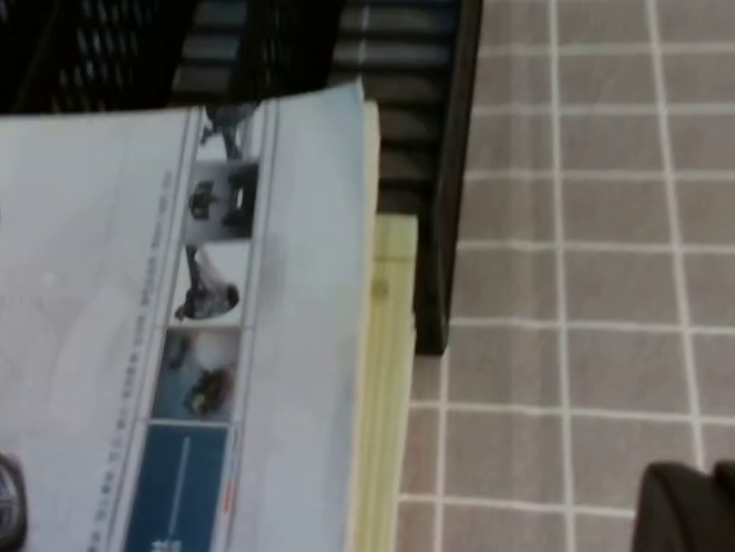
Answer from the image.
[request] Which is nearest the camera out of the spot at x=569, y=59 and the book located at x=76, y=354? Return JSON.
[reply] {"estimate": "book located at x=76, y=354"}
